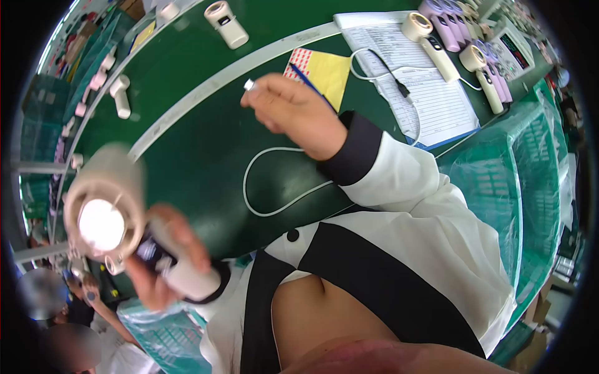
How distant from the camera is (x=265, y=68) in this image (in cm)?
29.7

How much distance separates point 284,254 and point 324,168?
0.125 metres

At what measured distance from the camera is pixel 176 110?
314 millimetres

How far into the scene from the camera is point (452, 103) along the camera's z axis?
0.259 meters

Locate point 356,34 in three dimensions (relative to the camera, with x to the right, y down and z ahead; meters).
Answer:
(0.115, -0.306, 0.272)

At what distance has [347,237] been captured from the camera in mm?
208

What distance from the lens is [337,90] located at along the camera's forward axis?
284 mm

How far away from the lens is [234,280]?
9.83 inches

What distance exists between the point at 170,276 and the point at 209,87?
336 mm

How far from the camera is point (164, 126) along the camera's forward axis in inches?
12.61

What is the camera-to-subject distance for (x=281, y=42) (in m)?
0.292

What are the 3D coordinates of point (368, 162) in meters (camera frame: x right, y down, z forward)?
(0.078, -0.031, 0.205)

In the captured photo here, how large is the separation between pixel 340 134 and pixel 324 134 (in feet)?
0.074

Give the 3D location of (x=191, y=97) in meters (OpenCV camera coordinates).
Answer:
(-0.217, -0.188, 0.312)

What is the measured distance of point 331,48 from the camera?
284 millimetres
